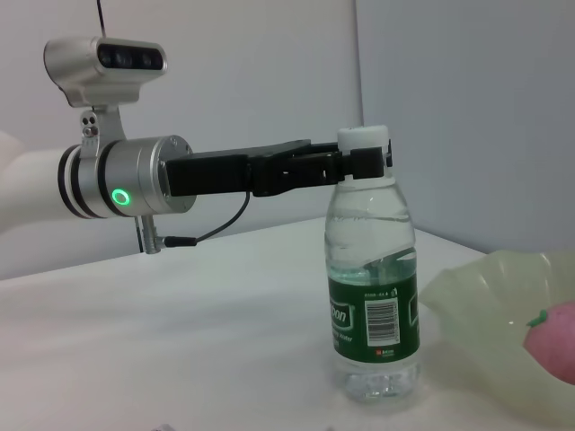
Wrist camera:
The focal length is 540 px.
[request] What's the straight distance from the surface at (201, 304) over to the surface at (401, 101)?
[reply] Approx. 40.0 cm
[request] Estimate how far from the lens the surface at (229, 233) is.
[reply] Approx. 82.1 cm
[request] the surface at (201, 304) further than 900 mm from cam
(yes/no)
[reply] No
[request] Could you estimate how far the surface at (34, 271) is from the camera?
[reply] Approx. 72.0 cm
